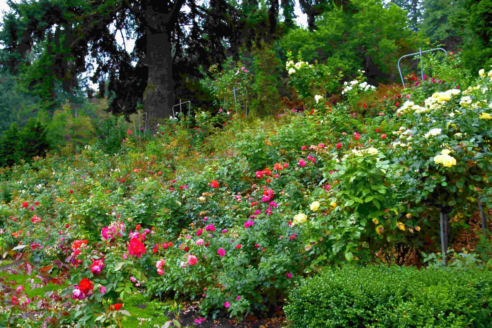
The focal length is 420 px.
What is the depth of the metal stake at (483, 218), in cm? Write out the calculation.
Edges: (480, 201), (485, 235)
Real size ~ 30.3 cm
Apparent size = sqrt((485 - 480)**2 + (235 - 201)**2) = 34 px
Depth = focal length * real size / apparent size = 420 * 30.3 / 34 = 374.3 cm
